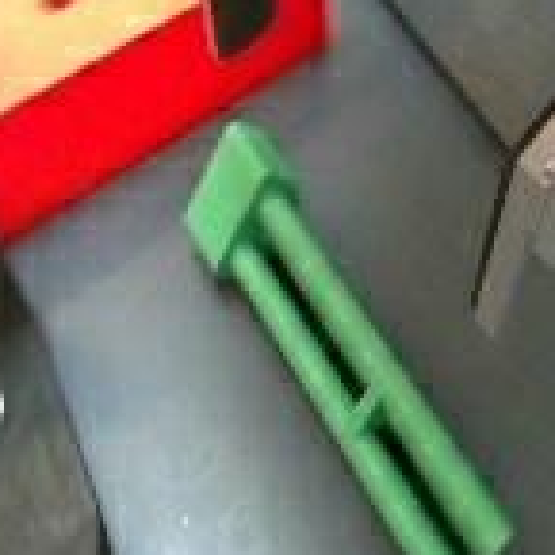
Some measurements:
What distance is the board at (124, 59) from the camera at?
25.2 centimetres
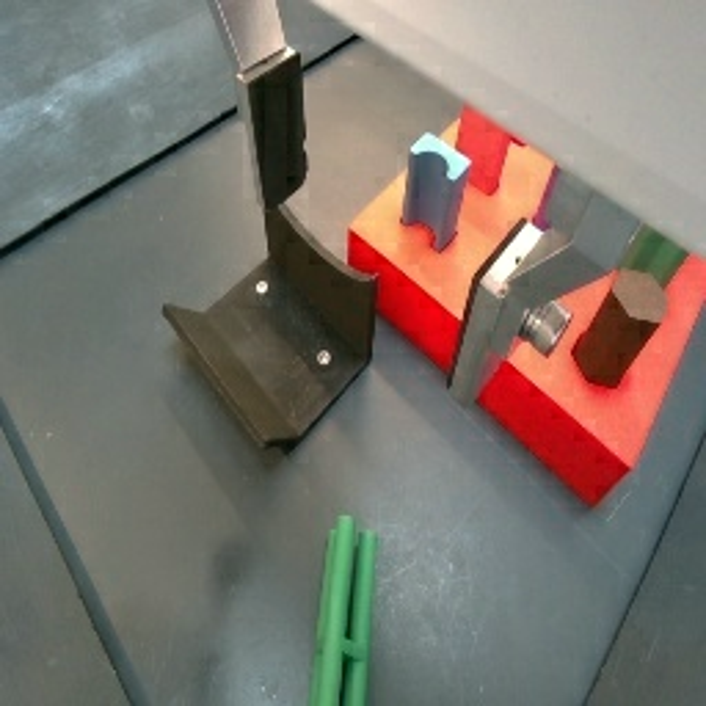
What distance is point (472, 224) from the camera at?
34.4 centimetres
